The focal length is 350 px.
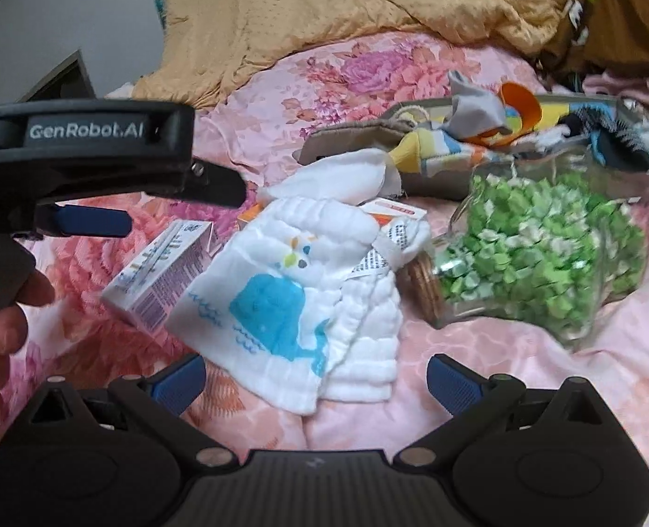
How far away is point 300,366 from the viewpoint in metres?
0.160

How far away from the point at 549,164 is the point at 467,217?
3.37 inches

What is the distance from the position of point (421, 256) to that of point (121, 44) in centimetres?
154.3

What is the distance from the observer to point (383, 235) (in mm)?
182

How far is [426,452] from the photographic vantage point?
0.055 meters

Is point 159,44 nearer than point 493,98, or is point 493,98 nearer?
point 493,98

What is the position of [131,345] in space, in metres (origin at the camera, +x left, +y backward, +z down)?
(0.123, -0.192, 0.052)

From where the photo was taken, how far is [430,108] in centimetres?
48.2

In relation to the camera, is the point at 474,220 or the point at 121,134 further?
the point at 474,220

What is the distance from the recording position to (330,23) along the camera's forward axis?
0.598 m

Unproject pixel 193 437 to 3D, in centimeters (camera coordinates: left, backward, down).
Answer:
(2.6, -6.0, 3.5)

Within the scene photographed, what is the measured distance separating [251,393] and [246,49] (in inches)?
30.81

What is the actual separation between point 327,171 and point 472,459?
0.772 ft

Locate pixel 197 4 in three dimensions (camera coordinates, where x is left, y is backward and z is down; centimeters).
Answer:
(38.9, -80.4, -81.7)

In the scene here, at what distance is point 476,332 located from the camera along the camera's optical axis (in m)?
0.180

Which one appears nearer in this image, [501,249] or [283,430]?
[283,430]

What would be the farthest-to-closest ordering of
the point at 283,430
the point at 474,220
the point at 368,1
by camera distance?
1. the point at 368,1
2. the point at 474,220
3. the point at 283,430

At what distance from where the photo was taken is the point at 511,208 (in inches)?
7.87

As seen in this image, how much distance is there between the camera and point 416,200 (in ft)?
0.971

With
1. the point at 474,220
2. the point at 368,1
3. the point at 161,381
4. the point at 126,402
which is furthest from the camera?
the point at 368,1

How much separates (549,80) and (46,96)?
212.9 centimetres

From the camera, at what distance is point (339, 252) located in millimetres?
184

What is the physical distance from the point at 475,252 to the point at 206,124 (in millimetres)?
474
